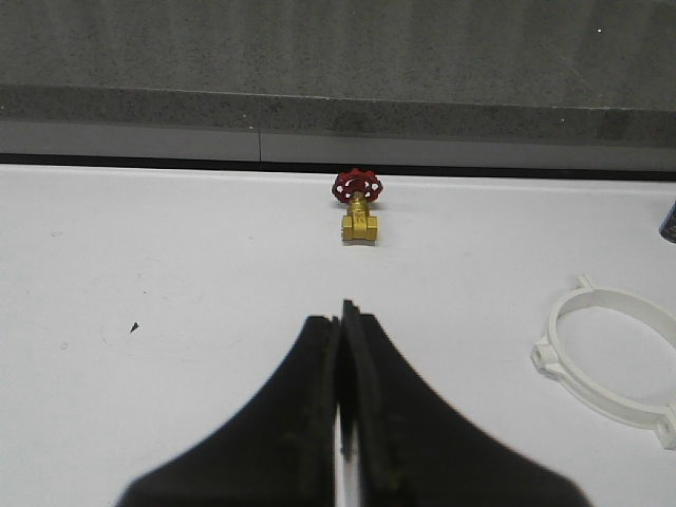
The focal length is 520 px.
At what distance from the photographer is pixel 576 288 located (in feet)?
1.564

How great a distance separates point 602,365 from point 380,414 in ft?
1.311

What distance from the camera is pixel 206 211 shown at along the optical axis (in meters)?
0.538

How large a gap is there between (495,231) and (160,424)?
359 millimetres

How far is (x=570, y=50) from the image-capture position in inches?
26.29

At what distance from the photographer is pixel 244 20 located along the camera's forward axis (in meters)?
0.699

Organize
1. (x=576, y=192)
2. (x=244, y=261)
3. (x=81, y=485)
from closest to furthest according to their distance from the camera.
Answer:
(x=81, y=485), (x=244, y=261), (x=576, y=192)

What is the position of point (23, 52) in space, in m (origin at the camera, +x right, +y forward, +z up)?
(-0.352, 0.584, 0.199)

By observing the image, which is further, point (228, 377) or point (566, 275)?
point (566, 275)

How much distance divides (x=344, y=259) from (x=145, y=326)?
18.5 centimetres

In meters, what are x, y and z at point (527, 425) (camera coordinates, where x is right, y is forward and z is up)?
(0.134, 0.370, -0.138)

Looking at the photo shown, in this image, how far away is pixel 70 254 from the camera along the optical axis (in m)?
0.481

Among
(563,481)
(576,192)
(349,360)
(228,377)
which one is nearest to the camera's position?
(563,481)

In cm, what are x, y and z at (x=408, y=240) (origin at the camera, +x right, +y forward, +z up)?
(7.0, 51.9, -1.0)

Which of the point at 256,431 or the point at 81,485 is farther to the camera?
the point at 81,485

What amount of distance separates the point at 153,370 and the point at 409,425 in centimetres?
35.7

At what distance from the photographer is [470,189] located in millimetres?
589

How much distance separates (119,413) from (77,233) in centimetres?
21.1

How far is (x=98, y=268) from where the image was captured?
467 millimetres

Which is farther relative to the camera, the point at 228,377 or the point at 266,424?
the point at 228,377

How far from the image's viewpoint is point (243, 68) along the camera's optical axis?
579mm

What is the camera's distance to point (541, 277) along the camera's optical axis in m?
0.486

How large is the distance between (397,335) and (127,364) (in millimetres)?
211
